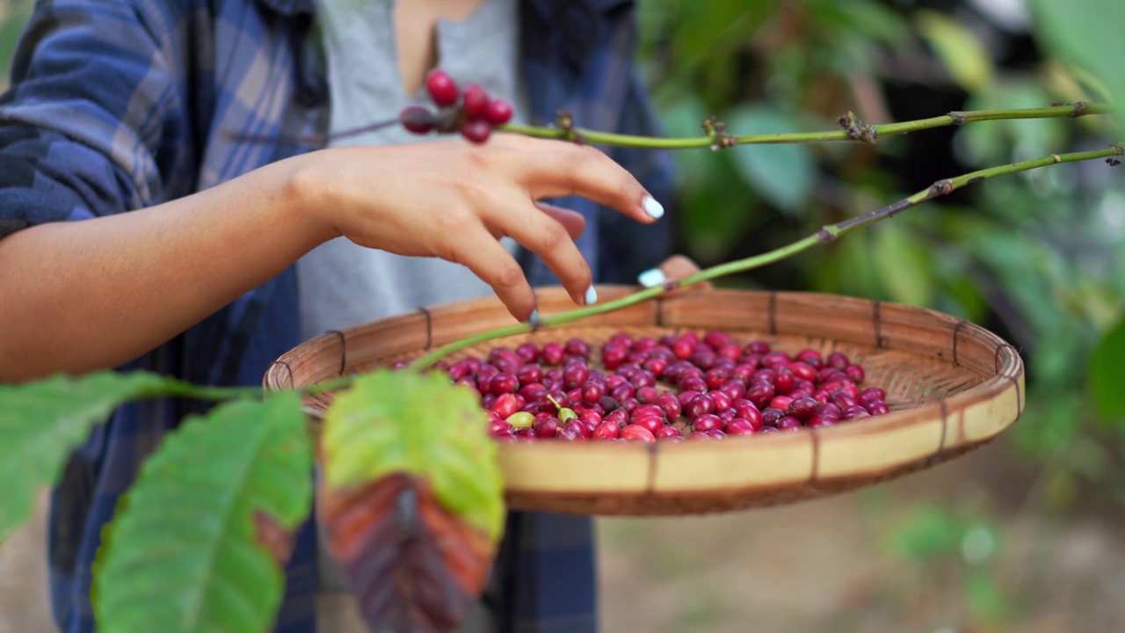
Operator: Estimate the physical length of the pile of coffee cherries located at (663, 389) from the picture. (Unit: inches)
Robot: about 10.8 in
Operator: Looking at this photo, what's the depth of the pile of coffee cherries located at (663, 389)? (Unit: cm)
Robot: about 94.4 cm
